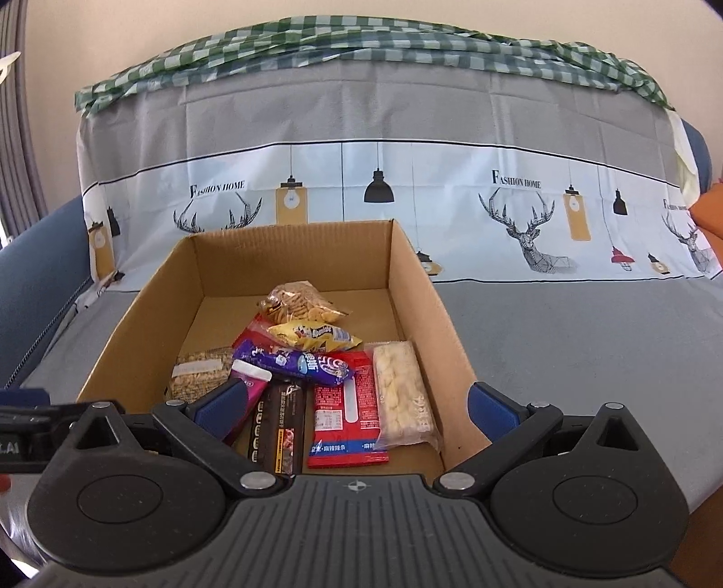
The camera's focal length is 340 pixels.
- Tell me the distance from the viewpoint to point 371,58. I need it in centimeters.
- 53.1 centimeters
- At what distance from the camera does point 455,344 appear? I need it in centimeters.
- 23.1 centimeters
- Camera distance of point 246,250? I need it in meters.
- 0.424 meters
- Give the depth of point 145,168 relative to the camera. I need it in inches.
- 22.1 inches
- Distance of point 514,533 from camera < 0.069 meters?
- yes
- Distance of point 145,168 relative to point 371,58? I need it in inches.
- 20.1 inches
